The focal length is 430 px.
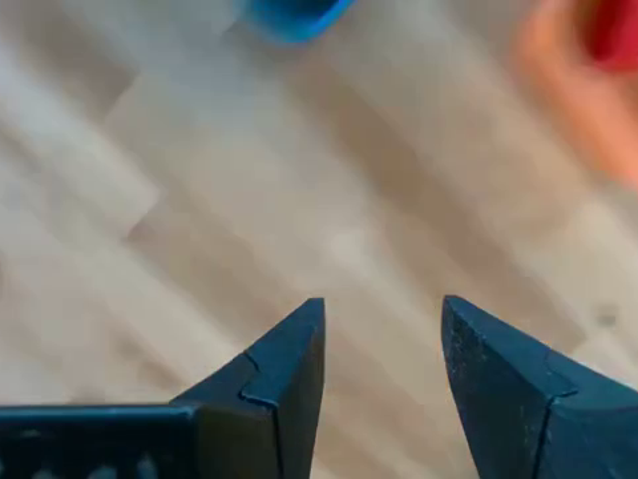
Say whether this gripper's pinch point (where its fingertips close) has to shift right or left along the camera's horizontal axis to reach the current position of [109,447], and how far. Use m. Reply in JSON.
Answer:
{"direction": "left", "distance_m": 0.035}

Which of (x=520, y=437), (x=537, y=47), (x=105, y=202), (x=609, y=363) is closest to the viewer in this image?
(x=520, y=437)

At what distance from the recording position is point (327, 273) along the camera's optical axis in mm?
266

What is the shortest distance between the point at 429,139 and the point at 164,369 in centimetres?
22.0

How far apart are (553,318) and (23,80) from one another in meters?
0.34

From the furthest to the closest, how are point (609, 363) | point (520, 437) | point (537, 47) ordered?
1. point (609, 363)
2. point (537, 47)
3. point (520, 437)

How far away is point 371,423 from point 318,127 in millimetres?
202

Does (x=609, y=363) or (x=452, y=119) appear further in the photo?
(x=609, y=363)

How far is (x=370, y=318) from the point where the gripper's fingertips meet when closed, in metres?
0.17

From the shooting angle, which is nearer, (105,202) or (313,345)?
(313,345)

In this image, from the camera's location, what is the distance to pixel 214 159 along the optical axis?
0.25m

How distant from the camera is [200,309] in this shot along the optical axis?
0.27 meters

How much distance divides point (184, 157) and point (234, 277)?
0.08 meters

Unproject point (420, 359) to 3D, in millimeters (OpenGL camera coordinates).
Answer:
(68, -80, -283)

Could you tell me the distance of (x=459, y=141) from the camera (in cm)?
24.3

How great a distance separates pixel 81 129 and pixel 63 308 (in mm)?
110

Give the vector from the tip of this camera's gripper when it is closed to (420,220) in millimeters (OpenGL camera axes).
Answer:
(44, 31, -148)

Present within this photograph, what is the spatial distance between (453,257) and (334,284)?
7.6cm

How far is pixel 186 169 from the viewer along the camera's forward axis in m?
0.25

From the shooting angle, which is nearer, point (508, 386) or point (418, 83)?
point (508, 386)

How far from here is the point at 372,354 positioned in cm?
28.1

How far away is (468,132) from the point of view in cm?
24.1

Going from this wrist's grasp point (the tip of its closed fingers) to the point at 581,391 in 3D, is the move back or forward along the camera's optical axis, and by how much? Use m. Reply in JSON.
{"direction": "back", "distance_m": 0.050}

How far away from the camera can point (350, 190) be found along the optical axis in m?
0.25

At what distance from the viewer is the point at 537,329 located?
0.906ft

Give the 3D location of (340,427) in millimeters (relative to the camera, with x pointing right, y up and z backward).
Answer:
(16, -131, -298)

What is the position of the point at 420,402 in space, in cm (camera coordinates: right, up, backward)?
(7.0, -11.2, -29.2)
